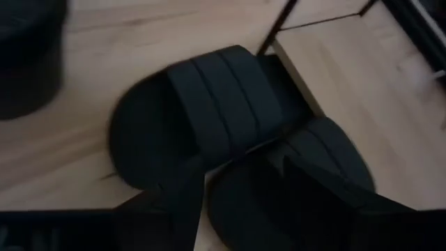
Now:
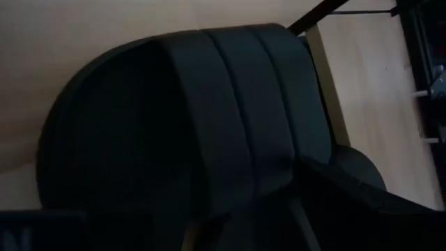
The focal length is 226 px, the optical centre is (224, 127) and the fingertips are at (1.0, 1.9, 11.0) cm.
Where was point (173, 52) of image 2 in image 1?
[170, 74]
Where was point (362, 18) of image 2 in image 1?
[326, 25]
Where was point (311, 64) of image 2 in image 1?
[264, 73]
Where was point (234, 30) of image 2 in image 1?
[207, 55]
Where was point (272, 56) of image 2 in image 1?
[234, 70]
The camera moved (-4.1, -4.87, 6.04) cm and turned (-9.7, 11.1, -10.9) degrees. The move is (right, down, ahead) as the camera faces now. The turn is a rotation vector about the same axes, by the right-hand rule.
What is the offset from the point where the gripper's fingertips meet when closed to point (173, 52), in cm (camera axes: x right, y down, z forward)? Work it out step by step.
Same point in image 1: (170, 74)
Lens distortion: small
With the camera's turn undone = (170, 74) rotated by (9.7, -11.1, 10.9) degrees = (133, 11)
Shift in y = 11 - 52 = -41 px
Pixels from centre = 11 - 127 = -116 px
Depth = (focal length · move down - pixels from centre · move ahead) / shift = (226 · (-4.87) - (-116) · 6.04) / (-41) = (-1100.62 - (-700.64)) / (-41) = -399.98 / (-41) = 9.8 cm
Right of the camera = (x - centre x) · depth / focal length = (173 - 224) · 9.8 / 226 = -2.2 cm
Down from the camera = (y - centre y) · depth / focal length = (52 - 127) · 9.8 / 226 = -3.3 cm
From the fingertips = (right, down, depth) - fingertips = (-2.2, -3.3, 9.8) - (1.0, 1.9, 11.0) = (-3.2, -5.2, -1.2) cm
If I closed now, would that point be between the fingertips? no
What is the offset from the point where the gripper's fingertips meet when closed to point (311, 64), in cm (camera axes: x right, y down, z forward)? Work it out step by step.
Same point in image 1: (264, 73)
Lens distortion: small
With the camera's turn undone = (264, 73) rotated by (9.7, -11.1, 10.9) degrees = (234, 37)
Shift in x = 234 - 311 = -77 px
Pixels from centre = 234 - 224 = 10 px
Depth = (focal length · move right - pixels from centre · move ahead) / shift = (226 · (-4.1) - 10 · 6.04) / (-77) = (-926.6 - 60.4) / (-77) = -987 / (-77) = 12.8 cm
Right of the camera = (x - centre x) · depth / focal length = (311 - 224) · 12.8 / 226 = 4.9 cm
Down from the camera = (y - centre y) · depth / focal length = (64 - 127) · 12.8 / 226 = -3.6 cm
From the fingertips = (right, down, depth) - fingertips = (4.9, -3.6, 12.8) - (1.0, 1.9, 11.0) = (3.9, -5.5, 1.8) cm
If I closed now, would that point be between the fingertips? no
